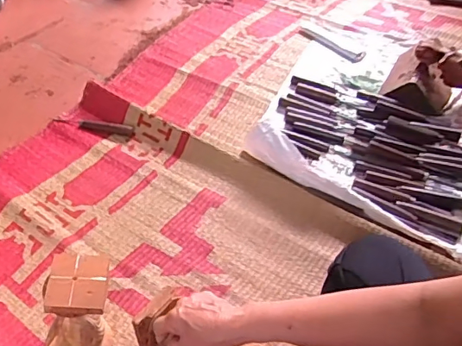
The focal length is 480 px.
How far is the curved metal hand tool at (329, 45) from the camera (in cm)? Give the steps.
Edge pixels: (298, 30), (362, 59)
Physical size across the view ≈ 17.8 cm
Size in pixels = sqrt((362 - 298)^2 + (59 - 30)^2) = 70 px
Depth = focal length * physical size / size in pixels = 480 * 17.8 / 70 = 122.1 cm
